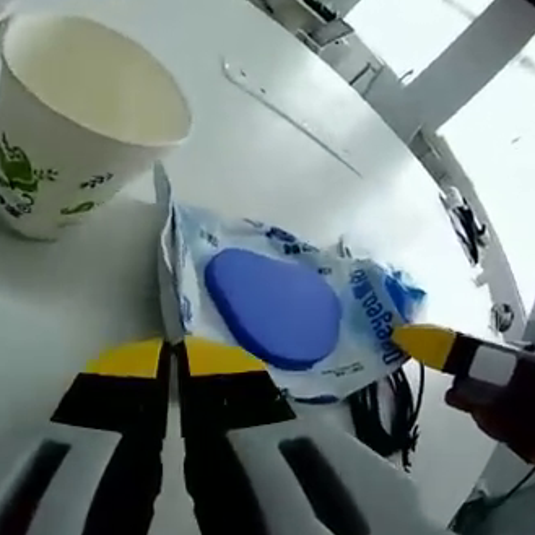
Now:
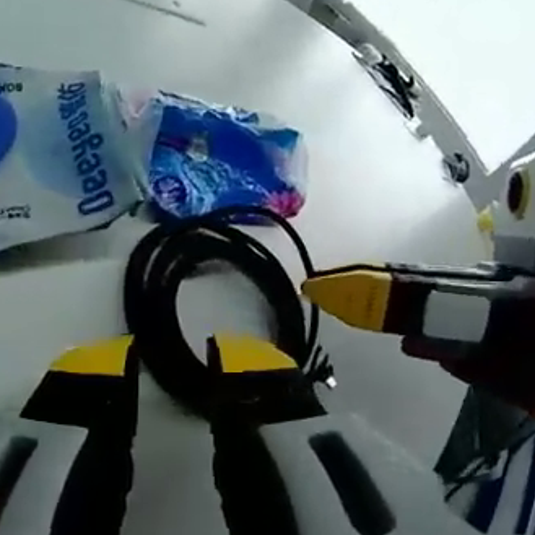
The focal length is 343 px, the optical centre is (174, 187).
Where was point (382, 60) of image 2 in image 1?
[463, 205]
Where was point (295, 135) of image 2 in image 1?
[423, 294]
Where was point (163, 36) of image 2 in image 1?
[349, 192]
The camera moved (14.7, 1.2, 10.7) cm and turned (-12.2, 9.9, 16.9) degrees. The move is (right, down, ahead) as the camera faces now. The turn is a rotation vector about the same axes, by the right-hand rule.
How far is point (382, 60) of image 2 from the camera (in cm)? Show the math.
In image 1: (463, 205)
Lens distortion: too large to triangulate
Depth ≈ 133.4 cm
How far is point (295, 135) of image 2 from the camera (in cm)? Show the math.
In image 1: (423, 294)
Lens distortion: too large to triangulate
Depth ≈ 24.9 cm
